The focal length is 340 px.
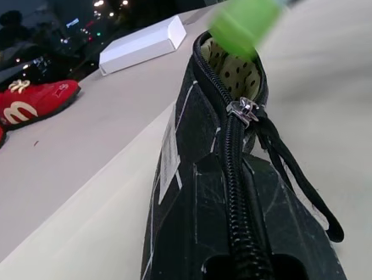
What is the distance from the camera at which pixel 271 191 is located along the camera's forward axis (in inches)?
2.79

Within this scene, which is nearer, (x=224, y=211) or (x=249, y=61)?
(x=224, y=211)

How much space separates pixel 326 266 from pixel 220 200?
0.078 feet

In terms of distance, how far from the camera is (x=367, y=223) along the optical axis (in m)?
0.16

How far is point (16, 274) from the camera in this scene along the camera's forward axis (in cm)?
25.8

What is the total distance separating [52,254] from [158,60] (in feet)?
1.44

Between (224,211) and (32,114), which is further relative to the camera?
(32,114)

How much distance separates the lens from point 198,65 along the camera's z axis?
0.465 ft

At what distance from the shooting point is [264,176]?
0.244ft

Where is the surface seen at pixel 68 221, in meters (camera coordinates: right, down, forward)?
(-0.101, 0.070, 0.289)

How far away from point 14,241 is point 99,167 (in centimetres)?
10.3

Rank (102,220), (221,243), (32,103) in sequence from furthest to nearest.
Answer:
(32,103)
(102,220)
(221,243)

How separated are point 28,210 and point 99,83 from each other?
37.5 centimetres

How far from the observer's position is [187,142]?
0.13 m

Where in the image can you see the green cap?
[245,21]

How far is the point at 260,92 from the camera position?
138 mm

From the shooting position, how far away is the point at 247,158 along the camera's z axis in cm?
8.1

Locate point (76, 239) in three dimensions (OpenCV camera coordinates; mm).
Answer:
(-86, 78, 262)

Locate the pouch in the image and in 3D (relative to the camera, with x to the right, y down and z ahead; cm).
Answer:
[218, 224], at (0.6, 1.7, 6.5)
